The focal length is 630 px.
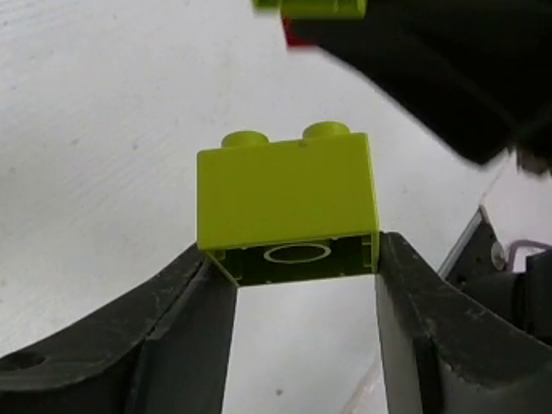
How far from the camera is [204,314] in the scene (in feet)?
0.375

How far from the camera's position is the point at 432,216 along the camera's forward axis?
1.849 feet

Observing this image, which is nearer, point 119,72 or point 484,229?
point 119,72

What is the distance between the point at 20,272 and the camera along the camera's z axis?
0.972 feet

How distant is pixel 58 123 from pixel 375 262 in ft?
0.753

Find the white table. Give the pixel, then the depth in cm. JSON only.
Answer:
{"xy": [4, 23], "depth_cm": 30.0}

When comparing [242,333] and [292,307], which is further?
[292,307]

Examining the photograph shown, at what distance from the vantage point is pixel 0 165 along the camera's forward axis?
29.4 centimetres

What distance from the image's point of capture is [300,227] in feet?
0.408

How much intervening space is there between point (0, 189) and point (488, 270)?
471 mm

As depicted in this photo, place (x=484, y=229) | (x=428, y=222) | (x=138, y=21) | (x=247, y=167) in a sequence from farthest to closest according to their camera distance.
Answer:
(x=484, y=229), (x=428, y=222), (x=138, y=21), (x=247, y=167)

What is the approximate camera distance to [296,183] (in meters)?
0.126

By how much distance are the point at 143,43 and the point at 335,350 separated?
24.5 centimetres

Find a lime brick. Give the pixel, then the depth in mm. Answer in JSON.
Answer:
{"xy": [287, 191], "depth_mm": 126}

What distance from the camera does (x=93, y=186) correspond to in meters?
0.327

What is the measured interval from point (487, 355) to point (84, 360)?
0.157 ft

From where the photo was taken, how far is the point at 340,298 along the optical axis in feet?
1.504

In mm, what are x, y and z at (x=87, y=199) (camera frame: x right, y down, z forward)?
(-94, -4, 323)

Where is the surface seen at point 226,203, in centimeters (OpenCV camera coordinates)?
(-1.0, -0.1, 12.8)
